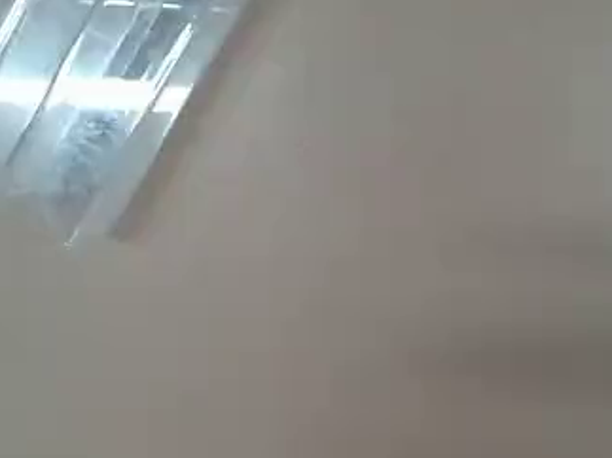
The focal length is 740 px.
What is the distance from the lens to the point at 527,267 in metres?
0.579

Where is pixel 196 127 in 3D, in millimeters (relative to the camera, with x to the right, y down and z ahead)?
(-85, -78, 593)

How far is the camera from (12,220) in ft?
2.015

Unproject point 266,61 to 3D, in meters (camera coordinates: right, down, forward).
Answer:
(-0.029, -0.128, 0.583)

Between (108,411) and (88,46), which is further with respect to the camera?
(108,411)

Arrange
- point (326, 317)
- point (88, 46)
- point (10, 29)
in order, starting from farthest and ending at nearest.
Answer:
point (326, 317) > point (88, 46) > point (10, 29)

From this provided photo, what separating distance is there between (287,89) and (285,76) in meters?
0.010

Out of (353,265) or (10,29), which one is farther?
(353,265)

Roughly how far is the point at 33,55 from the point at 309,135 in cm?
20.3

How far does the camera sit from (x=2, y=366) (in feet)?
2.050

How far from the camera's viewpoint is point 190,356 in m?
0.610

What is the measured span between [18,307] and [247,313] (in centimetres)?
18.9

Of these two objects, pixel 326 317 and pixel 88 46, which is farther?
pixel 326 317

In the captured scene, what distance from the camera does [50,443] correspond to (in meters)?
0.627

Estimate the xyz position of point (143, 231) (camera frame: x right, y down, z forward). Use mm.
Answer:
(-130, 3, 604)

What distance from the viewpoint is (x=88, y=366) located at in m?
0.618

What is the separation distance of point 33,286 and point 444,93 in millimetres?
365

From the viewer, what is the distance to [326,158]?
58.6cm

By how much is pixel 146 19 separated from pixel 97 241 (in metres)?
0.177

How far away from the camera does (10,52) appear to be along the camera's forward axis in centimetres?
52.0

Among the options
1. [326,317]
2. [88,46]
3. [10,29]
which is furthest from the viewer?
[326,317]

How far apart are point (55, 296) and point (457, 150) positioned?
13.60 inches

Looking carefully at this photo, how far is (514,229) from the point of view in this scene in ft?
1.893
